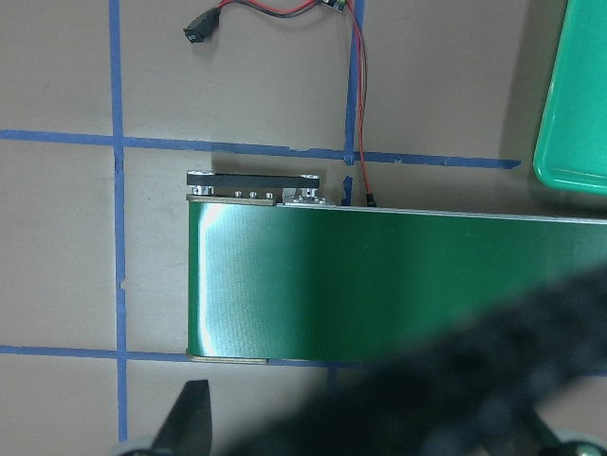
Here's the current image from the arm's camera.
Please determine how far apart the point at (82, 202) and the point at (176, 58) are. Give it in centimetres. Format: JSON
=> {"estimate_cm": 18.2}
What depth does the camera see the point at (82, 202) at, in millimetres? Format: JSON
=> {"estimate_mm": 466}
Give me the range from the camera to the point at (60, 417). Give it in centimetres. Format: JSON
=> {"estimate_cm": 51.4}
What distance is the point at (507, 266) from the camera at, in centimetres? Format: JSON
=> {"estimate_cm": 41.6}
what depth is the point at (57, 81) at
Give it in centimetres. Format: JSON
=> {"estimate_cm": 44.1}
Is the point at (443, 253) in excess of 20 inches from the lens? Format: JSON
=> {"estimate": false}
